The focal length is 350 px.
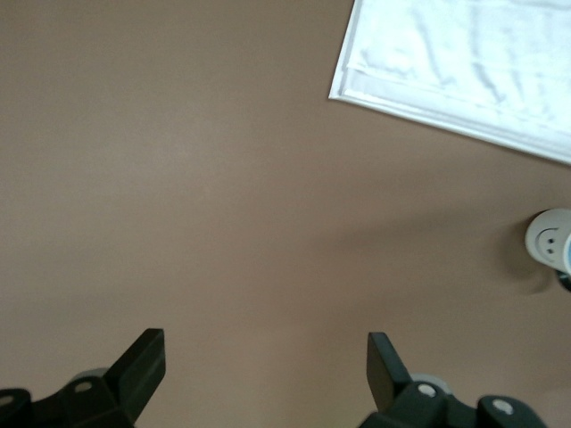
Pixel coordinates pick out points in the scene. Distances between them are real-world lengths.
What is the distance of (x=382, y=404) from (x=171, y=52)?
0.53 meters

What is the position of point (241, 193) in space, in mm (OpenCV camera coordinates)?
(-72, -38, 532)

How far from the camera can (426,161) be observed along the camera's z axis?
554 mm

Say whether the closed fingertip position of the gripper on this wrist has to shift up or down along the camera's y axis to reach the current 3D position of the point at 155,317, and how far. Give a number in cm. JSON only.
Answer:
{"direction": "down", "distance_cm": 9.1}

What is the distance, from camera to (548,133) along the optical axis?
0.55 m

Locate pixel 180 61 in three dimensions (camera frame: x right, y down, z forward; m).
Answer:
(-0.157, -0.228, 0.503)

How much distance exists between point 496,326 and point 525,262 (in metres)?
0.12

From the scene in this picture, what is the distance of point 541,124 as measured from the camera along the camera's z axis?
1.785 feet

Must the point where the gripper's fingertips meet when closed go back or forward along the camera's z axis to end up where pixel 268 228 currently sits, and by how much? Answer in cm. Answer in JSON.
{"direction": "forward", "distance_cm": 37.6}

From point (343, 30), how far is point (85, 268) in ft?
1.73

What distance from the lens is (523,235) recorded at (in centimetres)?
56.9

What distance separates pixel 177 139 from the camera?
514 millimetres

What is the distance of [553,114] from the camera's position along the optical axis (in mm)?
542

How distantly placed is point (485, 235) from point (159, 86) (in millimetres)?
568

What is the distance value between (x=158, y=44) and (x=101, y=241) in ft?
0.98

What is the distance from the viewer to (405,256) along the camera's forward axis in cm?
56.6

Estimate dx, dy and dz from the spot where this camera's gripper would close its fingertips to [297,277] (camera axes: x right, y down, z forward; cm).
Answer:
(2.5, 3.3, 38.7)

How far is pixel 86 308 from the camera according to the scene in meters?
0.52

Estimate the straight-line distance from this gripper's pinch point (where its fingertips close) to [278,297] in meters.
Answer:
0.39

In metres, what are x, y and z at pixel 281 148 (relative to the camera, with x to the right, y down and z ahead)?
(-0.010, -0.107, 0.534)

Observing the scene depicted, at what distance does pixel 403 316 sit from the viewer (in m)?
0.57

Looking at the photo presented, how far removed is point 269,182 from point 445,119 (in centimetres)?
29.4
